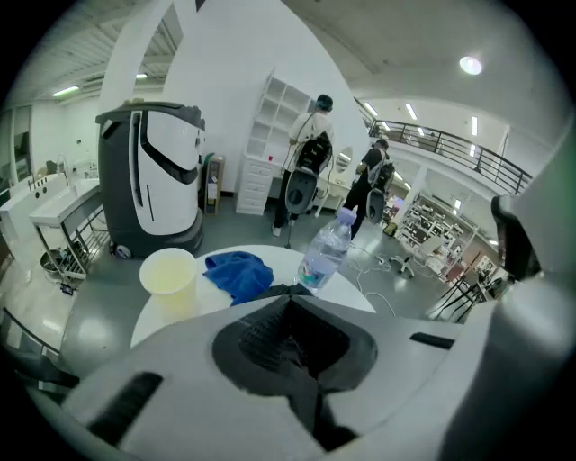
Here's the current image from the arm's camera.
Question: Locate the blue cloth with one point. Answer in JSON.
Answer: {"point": [238, 273]}

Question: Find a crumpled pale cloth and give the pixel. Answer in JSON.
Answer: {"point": null}

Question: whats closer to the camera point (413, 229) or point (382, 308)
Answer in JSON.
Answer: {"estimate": "point (382, 308)"}

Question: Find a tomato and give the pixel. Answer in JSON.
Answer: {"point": null}

